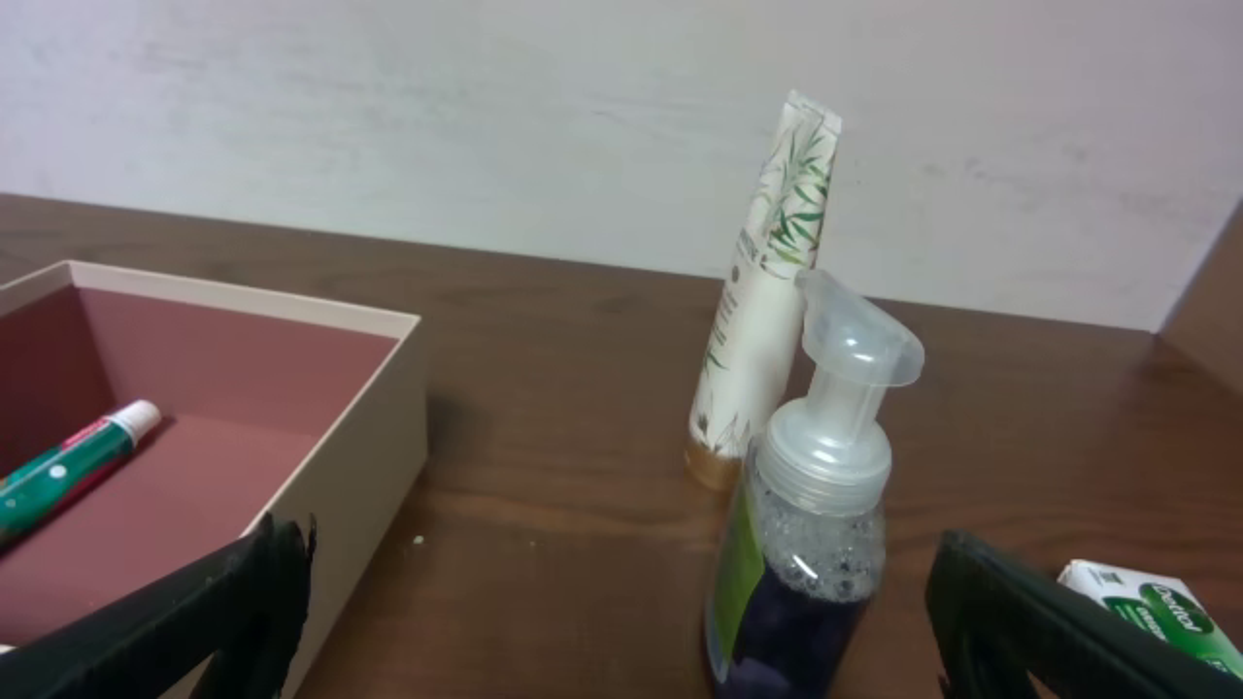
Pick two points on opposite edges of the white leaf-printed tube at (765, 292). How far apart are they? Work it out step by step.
True size ~ 20.5 cm
Edge pixels: (714, 488), (815, 103)
Size in the image = sqrt((815 - 714)**2 + (488 - 103)**2) = 398 px
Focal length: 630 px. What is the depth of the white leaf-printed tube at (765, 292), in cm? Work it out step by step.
Distance from the camera = focal length * true size / size in the image = 630 * 20.5 / 398 = 32.4 cm
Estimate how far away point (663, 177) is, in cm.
56.3
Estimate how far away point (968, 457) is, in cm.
41.0
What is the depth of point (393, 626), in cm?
26.5
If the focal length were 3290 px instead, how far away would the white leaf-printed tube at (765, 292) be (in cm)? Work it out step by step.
Distance from the camera = focal length * true size / size in the image = 3290 * 20.5 / 398 = 169.5 cm
